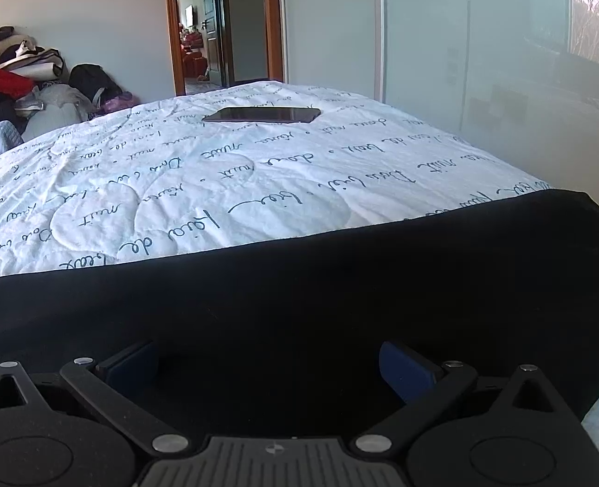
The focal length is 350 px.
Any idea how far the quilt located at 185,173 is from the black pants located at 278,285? 183 millimetres.
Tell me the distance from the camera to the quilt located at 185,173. 301 millimetres.
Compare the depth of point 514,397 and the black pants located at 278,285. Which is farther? The black pants located at 278,285.
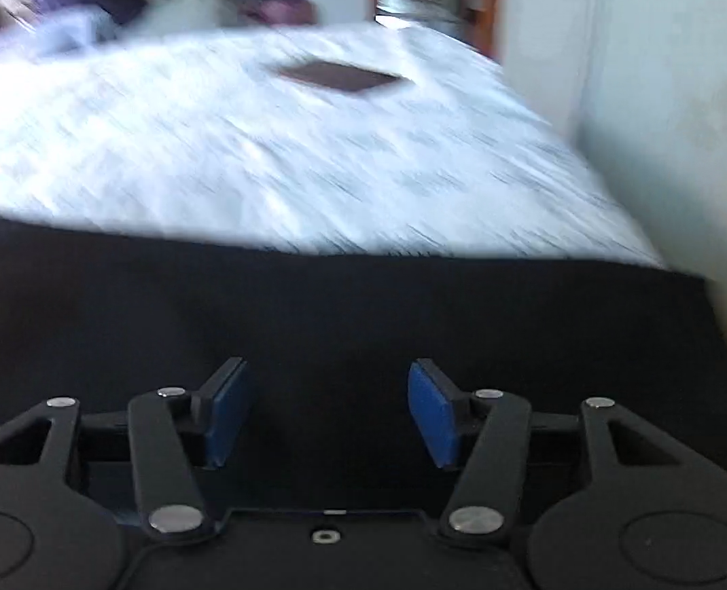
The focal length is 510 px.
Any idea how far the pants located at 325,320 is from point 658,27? 670 millimetres.
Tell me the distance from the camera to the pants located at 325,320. 231 millimetres.
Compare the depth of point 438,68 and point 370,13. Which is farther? Point 370,13.
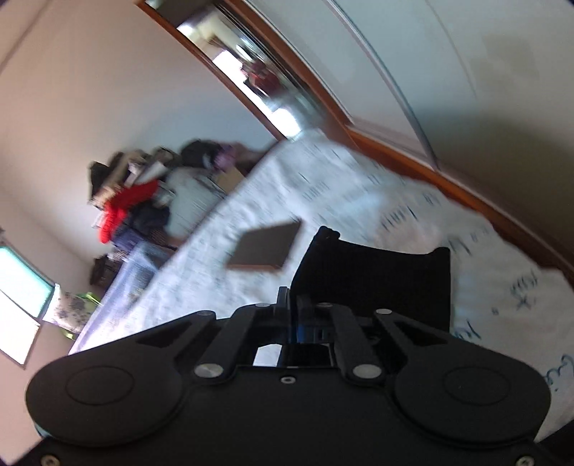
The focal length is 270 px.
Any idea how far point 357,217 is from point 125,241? 2044 millimetres.
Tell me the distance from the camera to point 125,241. 1797 millimetres.
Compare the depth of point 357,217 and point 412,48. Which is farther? Point 412,48.
